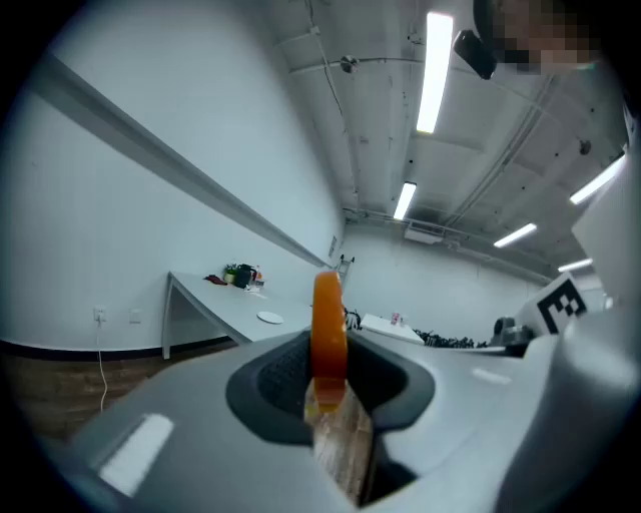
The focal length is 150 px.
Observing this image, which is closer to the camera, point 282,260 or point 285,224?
point 285,224

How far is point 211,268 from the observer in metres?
1.153

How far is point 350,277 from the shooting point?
4104 mm

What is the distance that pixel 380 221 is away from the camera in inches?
162.96

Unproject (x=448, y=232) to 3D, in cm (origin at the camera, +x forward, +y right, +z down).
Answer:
(321.2, 319.7, -61.4)

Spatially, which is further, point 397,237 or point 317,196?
point 397,237

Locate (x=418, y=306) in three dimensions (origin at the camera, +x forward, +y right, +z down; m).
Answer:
(3.408, 2.423, 1.266)

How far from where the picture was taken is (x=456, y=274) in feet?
10.848

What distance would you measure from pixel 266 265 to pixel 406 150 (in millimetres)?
2522

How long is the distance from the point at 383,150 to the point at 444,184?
1.395 m

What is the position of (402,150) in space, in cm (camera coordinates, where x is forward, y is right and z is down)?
(186.8, 119.4, -161.5)

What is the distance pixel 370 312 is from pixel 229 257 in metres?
3.492

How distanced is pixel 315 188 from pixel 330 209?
81.2 cm

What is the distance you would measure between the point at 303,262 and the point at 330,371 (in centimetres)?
276.2

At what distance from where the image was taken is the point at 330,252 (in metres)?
3.679

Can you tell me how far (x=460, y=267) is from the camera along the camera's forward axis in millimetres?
3317

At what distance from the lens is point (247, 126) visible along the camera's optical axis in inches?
36.83

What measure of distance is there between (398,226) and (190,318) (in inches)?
186.02

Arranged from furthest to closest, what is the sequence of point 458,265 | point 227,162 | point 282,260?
point 458,265, point 282,260, point 227,162

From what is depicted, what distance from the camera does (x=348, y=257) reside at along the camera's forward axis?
4.284m

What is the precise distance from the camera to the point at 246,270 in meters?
1.289

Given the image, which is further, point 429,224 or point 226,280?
point 429,224

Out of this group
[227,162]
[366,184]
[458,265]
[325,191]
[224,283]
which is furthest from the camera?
[458,265]
